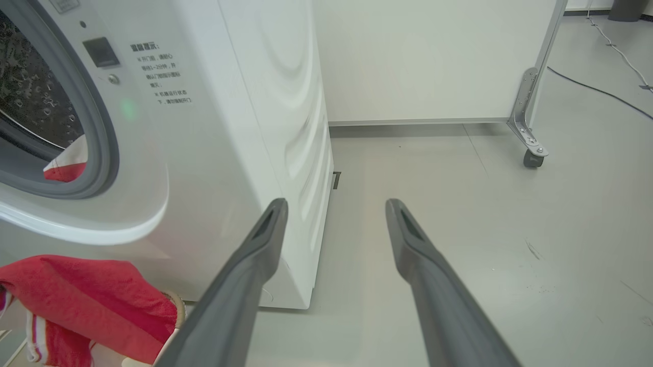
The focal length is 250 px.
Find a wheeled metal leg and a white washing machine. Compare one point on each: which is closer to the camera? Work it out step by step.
Wheeled metal leg: at (536, 153), depth ≈ 67.9 cm
White washing machine: at (177, 78), depth ≈ 18.8 cm
Depths: 18.8 < 67.9
Answer: white washing machine
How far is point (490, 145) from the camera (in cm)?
82.2
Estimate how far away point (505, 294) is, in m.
0.478
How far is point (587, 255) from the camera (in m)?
0.509
